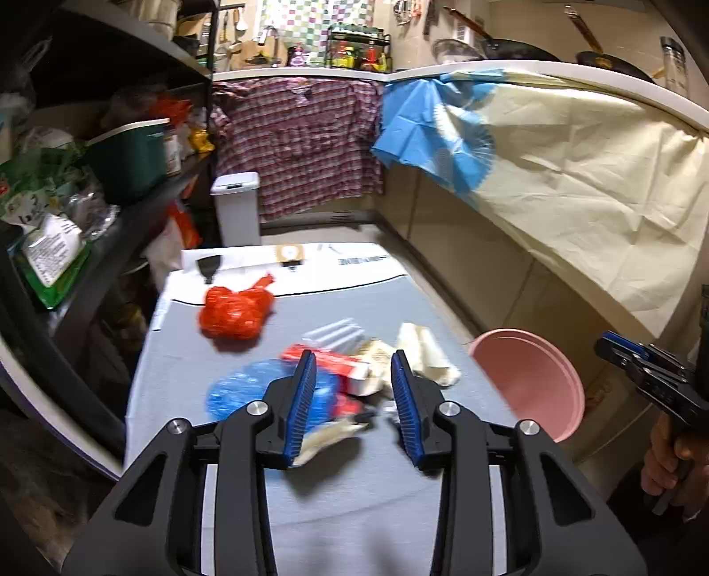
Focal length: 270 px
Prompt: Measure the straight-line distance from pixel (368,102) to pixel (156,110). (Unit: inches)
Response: 35.8 in

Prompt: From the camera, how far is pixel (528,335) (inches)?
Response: 18.2 in

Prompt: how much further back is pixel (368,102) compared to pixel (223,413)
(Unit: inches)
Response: 32.0 in

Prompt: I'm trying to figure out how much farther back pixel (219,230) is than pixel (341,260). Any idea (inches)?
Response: 20.2 in

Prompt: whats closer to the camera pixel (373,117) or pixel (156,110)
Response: pixel (156,110)

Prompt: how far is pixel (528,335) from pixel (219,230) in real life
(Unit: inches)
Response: 45.6 in

